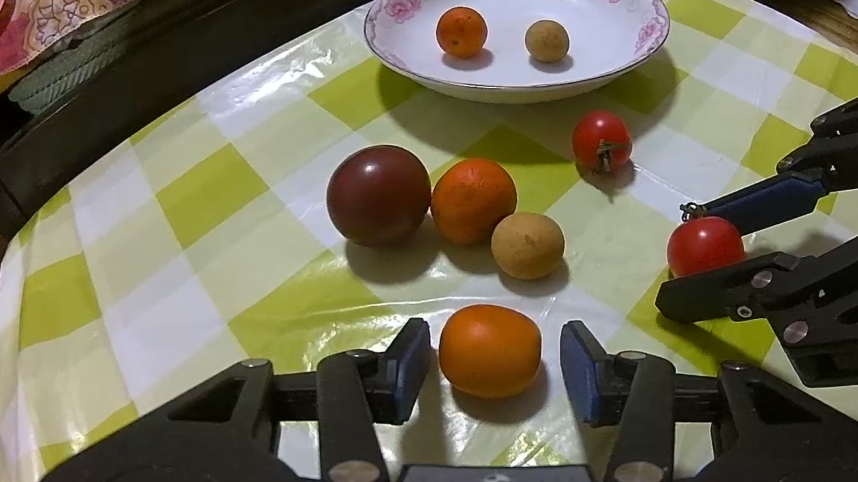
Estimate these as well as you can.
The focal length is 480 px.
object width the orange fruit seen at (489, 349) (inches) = 1.2
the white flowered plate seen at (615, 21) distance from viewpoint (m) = 0.286
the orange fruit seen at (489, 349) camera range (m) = 0.138
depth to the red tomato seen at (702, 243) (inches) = 6.3
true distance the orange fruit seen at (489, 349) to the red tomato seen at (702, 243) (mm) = 83
